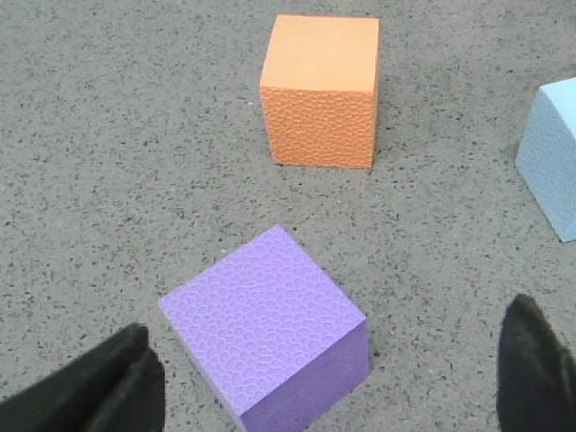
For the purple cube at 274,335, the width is 2.4 in.
